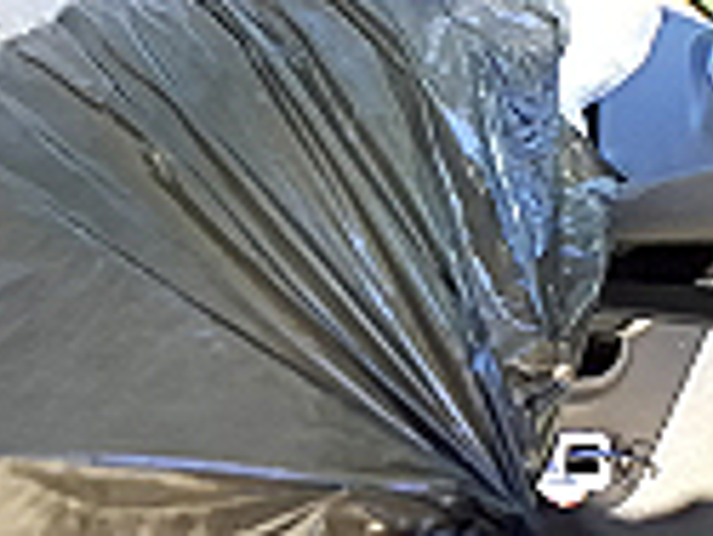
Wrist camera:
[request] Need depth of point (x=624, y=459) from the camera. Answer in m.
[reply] 0.496 m
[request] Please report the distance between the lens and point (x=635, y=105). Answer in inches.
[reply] 20.6 in
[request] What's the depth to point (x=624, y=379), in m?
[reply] 0.501 m
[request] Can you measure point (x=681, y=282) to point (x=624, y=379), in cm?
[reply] 31.5 cm
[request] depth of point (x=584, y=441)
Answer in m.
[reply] 0.487 m
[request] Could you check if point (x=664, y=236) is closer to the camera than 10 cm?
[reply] no
